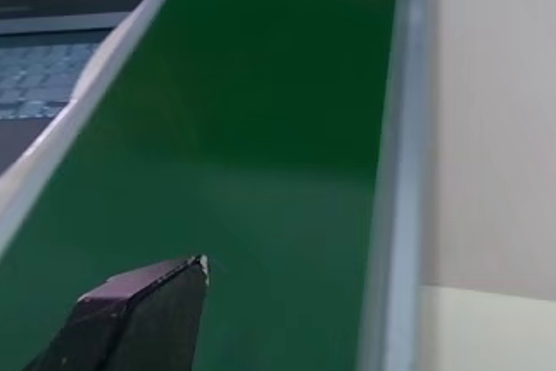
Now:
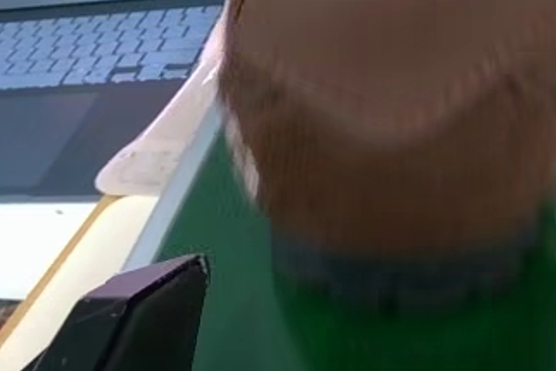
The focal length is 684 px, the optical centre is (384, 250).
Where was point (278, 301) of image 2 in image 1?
hidden
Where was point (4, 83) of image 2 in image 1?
out of view
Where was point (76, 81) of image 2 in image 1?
out of view
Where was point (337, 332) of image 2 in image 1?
out of view
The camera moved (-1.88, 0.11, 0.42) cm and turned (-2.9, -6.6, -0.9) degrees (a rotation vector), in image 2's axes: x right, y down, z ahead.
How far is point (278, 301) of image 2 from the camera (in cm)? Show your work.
Same point in image 1: hidden, so can't triangulate
Estimated depth ≈ 12.3 cm
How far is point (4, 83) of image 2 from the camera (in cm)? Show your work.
Same point in image 1: out of view, so can't triangulate
Estimated depth ≈ 43.0 cm
